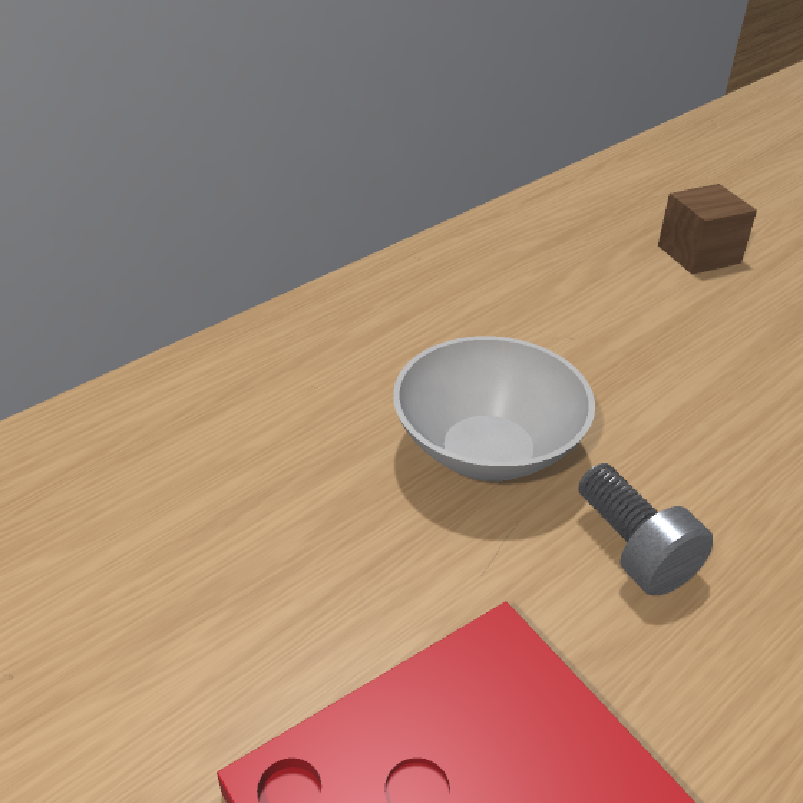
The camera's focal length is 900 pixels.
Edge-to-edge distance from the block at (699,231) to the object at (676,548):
22.3 cm
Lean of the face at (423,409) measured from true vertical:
38 degrees
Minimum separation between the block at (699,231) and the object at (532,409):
17.4 cm
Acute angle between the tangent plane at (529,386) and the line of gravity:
37 degrees
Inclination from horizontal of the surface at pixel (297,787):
0 degrees
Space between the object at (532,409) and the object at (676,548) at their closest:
1.2 cm
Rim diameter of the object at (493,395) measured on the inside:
9.2 cm
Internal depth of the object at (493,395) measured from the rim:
3.3 cm
